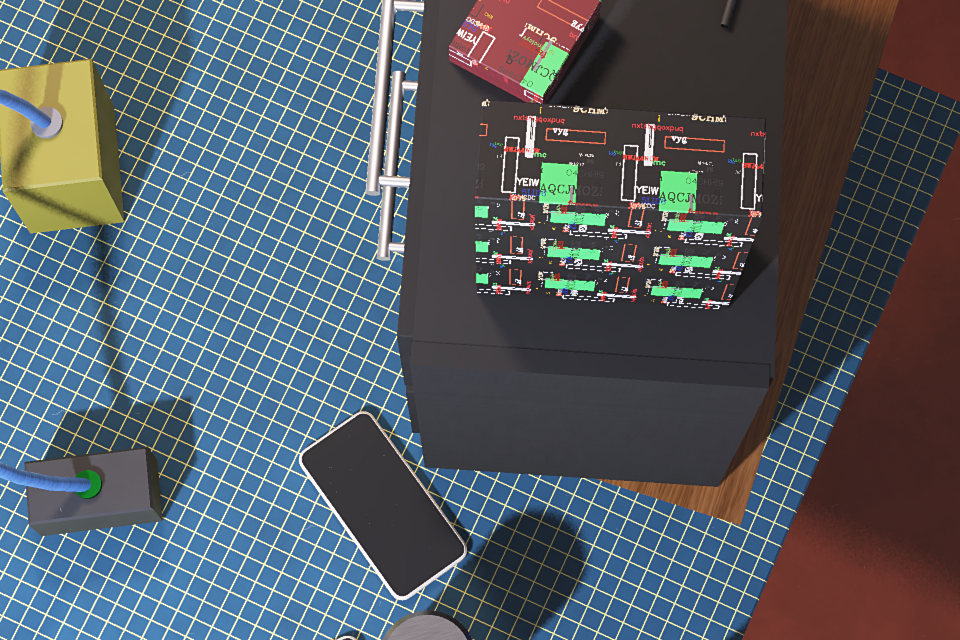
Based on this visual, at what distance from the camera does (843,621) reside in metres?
2.608

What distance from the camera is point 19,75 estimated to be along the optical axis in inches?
69.39

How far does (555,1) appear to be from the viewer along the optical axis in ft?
4.931

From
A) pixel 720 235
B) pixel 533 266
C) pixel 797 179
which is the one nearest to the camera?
pixel 720 235

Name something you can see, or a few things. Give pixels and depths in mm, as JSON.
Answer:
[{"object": "box", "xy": [616, 203], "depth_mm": 1283}]

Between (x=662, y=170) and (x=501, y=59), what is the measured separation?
9.49 inches

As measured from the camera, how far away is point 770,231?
4.879ft

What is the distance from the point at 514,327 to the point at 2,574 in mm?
543

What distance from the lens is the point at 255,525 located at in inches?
70.01

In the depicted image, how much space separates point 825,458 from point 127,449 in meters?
1.157

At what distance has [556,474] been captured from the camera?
178.1 cm

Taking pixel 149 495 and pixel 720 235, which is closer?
pixel 720 235

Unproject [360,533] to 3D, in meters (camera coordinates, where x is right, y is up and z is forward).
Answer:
(-0.096, -0.172, 1.768)

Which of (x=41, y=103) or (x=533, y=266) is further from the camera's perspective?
(x=41, y=103)

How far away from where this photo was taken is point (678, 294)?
56.89 inches

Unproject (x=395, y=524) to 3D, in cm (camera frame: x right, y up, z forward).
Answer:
(-6.8, -16.5, 177.0)

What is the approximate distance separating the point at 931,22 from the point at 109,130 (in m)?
1.347

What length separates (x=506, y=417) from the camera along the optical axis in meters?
1.594
